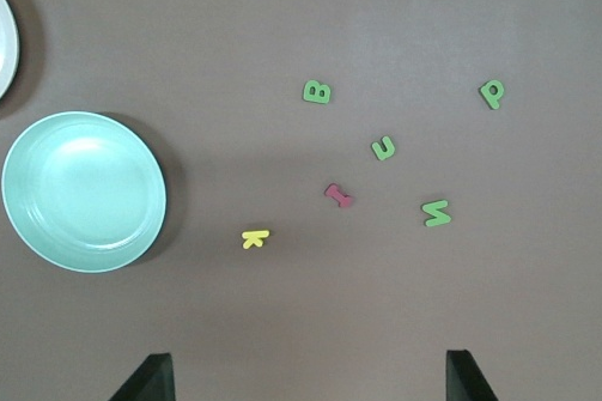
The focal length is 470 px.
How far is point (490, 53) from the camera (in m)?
0.546
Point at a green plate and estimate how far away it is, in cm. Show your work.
Pixel: (81, 182)
Edge pixels: (23, 131), (143, 252)
Apparent span = sqrt((143 - 23)^2 + (252 - 131)^2) = 170 px
Physical span: about 19.7 cm
Distance from the camera = focal length * physical span / apparent span = 470 * 19.7 / 170 = 54.5 cm
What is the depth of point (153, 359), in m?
0.140
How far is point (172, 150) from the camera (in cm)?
56.9
